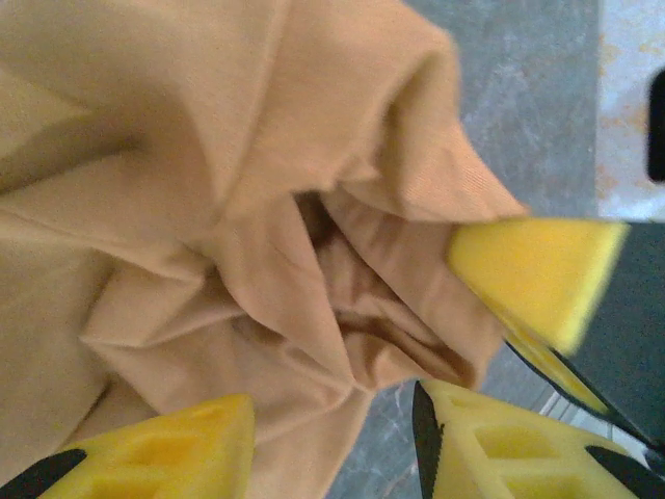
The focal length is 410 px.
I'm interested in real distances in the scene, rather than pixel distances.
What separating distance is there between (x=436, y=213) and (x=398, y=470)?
0.224m

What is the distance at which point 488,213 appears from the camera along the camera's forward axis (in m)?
0.104

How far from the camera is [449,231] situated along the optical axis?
0.116m

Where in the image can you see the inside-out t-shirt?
(209, 208)

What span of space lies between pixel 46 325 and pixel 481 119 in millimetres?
263

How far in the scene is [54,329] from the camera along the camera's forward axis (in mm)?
105

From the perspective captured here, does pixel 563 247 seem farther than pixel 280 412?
No

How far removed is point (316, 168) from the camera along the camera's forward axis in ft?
0.246

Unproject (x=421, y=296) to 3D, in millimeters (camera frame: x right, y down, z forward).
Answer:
(27, 13, 119)

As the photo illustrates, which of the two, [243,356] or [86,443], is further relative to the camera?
[243,356]

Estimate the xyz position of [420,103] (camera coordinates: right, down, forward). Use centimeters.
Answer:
(1.7, -2.7, 7.5)

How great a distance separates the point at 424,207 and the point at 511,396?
0.331 m

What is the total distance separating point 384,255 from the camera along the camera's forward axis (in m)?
0.124

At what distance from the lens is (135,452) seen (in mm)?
65

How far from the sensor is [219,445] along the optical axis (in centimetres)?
6.6

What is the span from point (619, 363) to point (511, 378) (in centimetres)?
28.8

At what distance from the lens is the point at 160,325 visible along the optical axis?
112 millimetres

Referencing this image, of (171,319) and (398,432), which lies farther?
(398,432)
